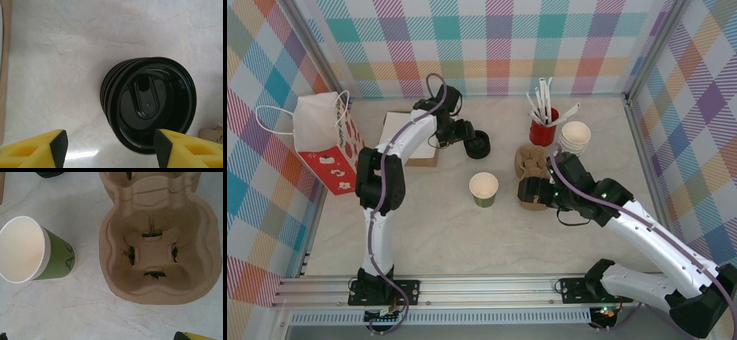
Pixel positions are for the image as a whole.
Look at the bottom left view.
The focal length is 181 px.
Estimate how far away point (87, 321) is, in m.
0.303
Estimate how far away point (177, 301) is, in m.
0.160
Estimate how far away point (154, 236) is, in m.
0.211
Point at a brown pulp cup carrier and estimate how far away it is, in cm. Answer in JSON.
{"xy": [158, 255], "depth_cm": 20.6}
